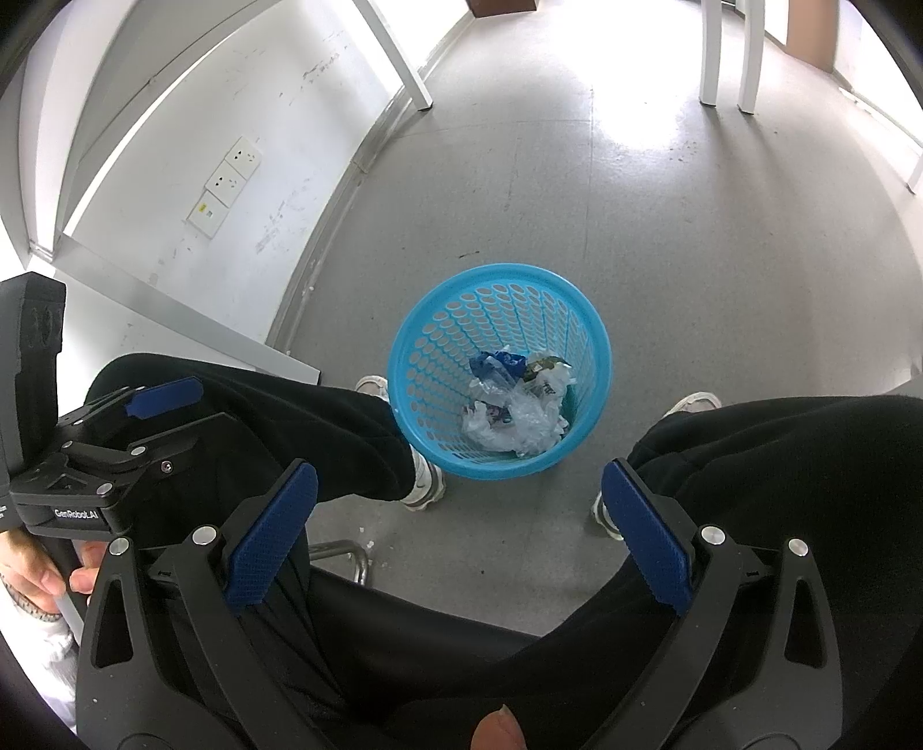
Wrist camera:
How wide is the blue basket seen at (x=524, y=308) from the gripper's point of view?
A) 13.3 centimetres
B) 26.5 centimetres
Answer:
B
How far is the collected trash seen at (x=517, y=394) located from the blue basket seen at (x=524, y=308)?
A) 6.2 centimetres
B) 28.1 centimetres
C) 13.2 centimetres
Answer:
C
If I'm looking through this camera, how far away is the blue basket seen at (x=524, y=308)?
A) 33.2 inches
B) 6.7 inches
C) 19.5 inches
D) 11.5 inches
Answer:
C
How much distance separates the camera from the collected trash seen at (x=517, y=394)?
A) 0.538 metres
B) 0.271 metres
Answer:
A
